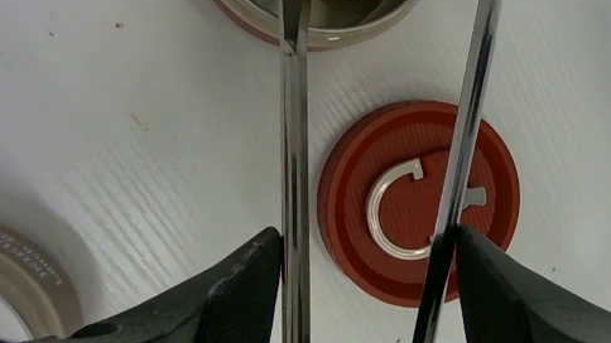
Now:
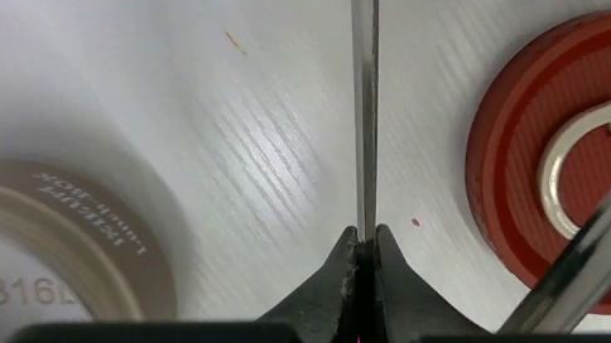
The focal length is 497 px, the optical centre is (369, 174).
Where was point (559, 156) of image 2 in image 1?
[379, 196]
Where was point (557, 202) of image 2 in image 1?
[378, 226]
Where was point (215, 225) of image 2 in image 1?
[118, 262]
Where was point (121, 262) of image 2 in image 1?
[47, 289]
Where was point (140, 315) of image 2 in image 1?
[62, 330]
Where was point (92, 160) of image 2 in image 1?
[11, 214]
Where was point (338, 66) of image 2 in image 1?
[219, 139]
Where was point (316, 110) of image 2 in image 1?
[201, 171]
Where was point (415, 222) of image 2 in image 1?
hidden
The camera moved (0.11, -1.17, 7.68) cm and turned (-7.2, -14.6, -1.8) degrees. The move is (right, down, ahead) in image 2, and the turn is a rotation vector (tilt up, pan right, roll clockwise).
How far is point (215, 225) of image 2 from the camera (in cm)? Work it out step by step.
Match in image 1: (118, 262)
Lens distortion: small
With the camera's turn undone = (118, 262) rotated by (7.2, 14.6, 1.8) degrees = (262, 188)
Shift in x = 262 − 215 = 47 px
Pixels from centre = 262 − 369 = -107 px
Depth = (focal length × move right − pixels from centre × move ahead) ÷ shift = (497 × 0.11 − (-107) × 7.68) ÷ 47 = (54.67 − (-821.76)) ÷ 47 = 876.43 ÷ 47 = 18.6 cm
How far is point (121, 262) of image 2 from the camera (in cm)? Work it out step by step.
Match in image 1: (47, 289)
Lens distortion: small
With the camera's turn undone = (47, 289) rotated by (7.2, 14.6, 1.8) degrees = (206, 208)
Shift in x = 206 − 121 = 85 px
Pixels from centre = 206 − 369 = -163 px
Depth = (focal length × move right − pixels from centre × move ahead) ÷ shift = (497 × 0.11 − (-163) × 7.68) ÷ 85 = (54.67 − (-1251.84)) ÷ 85 = 1306.51 ÷ 85 = 15.4 cm
